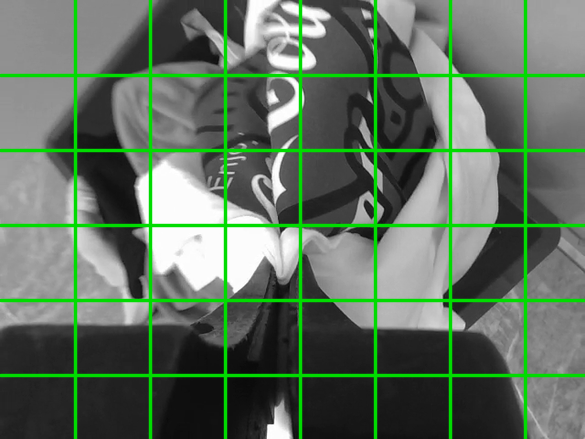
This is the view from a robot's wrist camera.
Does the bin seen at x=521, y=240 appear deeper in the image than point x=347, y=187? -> Yep.
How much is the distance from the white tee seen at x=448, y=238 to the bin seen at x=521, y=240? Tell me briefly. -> ~150 mm
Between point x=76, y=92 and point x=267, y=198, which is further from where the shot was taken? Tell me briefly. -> point x=76, y=92
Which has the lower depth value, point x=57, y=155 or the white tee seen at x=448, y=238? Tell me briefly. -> The white tee seen at x=448, y=238.
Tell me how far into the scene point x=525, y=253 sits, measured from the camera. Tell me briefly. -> Around 270 mm.
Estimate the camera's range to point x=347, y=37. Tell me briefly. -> Estimated at 171 mm.
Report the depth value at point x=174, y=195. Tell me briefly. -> I'd say 186 mm.
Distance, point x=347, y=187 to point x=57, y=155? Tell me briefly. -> Roughly 372 mm in a straight line.
